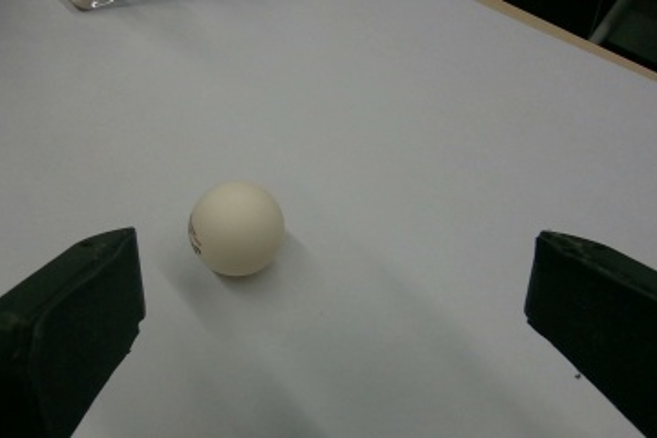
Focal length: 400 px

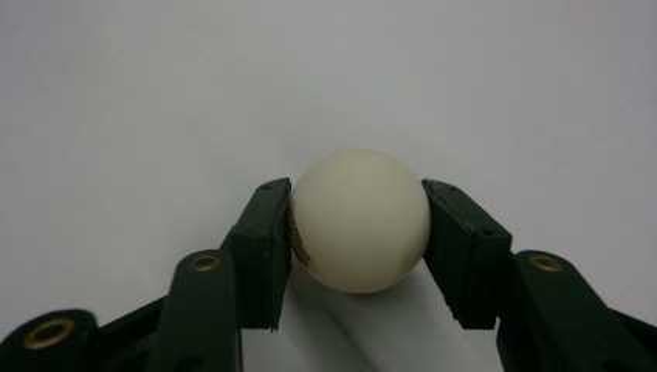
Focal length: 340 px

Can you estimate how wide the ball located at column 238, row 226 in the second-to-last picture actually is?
Roughly 3.7 centimetres
